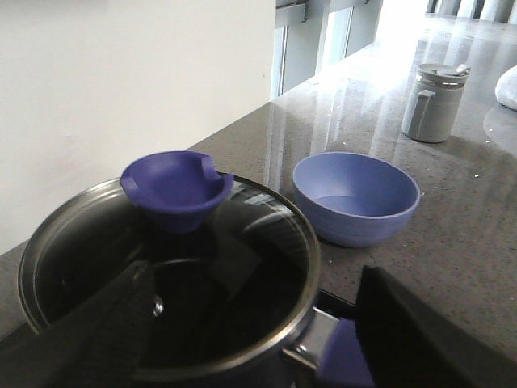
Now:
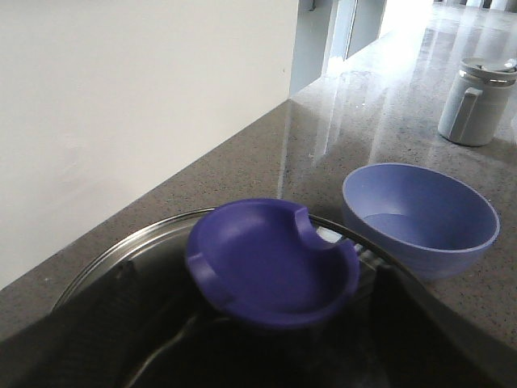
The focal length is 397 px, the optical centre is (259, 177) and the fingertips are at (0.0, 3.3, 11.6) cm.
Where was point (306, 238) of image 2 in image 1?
[207, 174]
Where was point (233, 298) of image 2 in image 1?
[145, 197]
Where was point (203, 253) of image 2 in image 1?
[132, 177]
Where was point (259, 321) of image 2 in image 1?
[156, 205]
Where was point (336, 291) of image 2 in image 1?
[213, 197]
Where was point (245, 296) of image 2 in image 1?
[153, 197]
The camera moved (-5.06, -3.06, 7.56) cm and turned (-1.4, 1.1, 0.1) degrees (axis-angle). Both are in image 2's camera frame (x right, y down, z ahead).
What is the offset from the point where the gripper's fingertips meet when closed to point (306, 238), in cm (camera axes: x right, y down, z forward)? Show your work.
In image 1: (207, 174)
Lens distortion: small
Corrected for the turn = (207, 174) rotated by (1.4, -1.1, -0.1) degrees = (199, 164)
Disparity in x = 199 − 306 = -107 px
Pixels from centre = 199 − 259 = -60 px
Depth = (focal length × move right − pixels from centre × move ahead) ÷ disparity = (397 × (-5.06) − (-60) × 7.56) ÷ (-107) = (-2008.82 − (-453.6)) ÷ (-107) = -1555.22 ÷ (-107) = 14.5 cm
Right of the camera = (x − centre x) × depth ÷ focal length = (306 − 259) × 14.5 ÷ 397 = 1.7 cm
Down from the camera = (y − centre y) × depth ÷ focal length = (238 − 177) × 14.5 ÷ 397 = 2.2 cm
Offset = (right, down, depth) − fingertips = (1.7, 2.2, 14.5) − (0.0, 3.3, 11.6) = (1.7, -1.1, 2.9) cm
Between the fingers? no
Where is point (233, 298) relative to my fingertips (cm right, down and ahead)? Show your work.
In image 1: (145, 197)
Lens distortion: small
Corrected for the turn = (145, 197) rotated by (1.4, -1.1, -0.1) degrees = (137, 188)
Disparity in y = 188 − 298 = -110 px
Pixels from centre = 188 − 177 = 11 px
Depth = (focal length × move down − pixels from centre × move ahead) ÷ disparity = (397 × (-3.06) − 11 × 7.56) ÷ (-110) = (-1214.82 − 83.16) ÷ (-110) = -1297.98 ÷ (-110) = 11.8 cm
Right of the camera = (x − centre x) × depth ÷ focal length = (233 − 259) × 11.8 ÷ 397 = -0.8 cm
Down from the camera = (y − centre y) × depth ÷ focal length = (298 − 177) × 11.8 ÷ 397 = 3.6 cm
Offset = (right, down, depth) − fingertips = (-0.8, 3.6, 11.8) − (0.0, 3.3, 11.6) = (-0.8, 0.3, 0.2) cm
Between the fingers? yes
